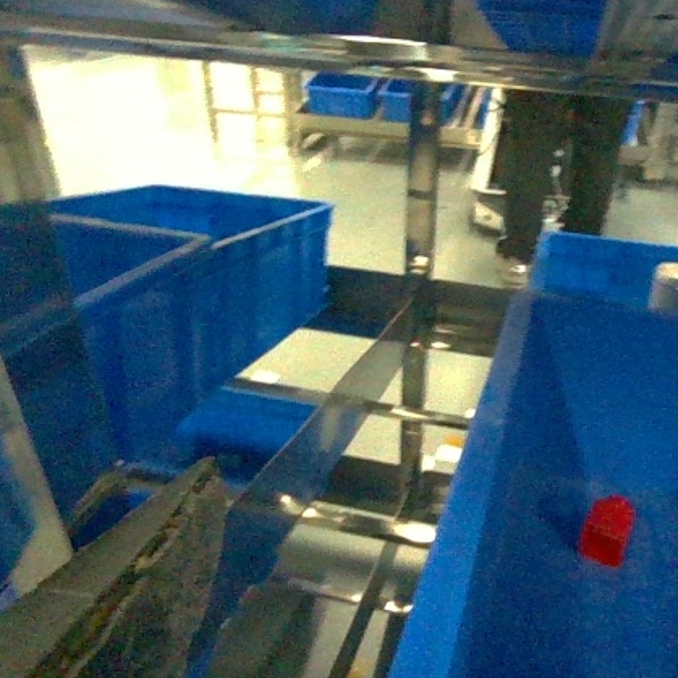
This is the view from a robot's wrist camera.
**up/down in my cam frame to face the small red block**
Down.

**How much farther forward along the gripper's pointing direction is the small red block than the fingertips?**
About 28.5 centimetres.

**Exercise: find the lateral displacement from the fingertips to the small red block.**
Right 12.5 centimetres.

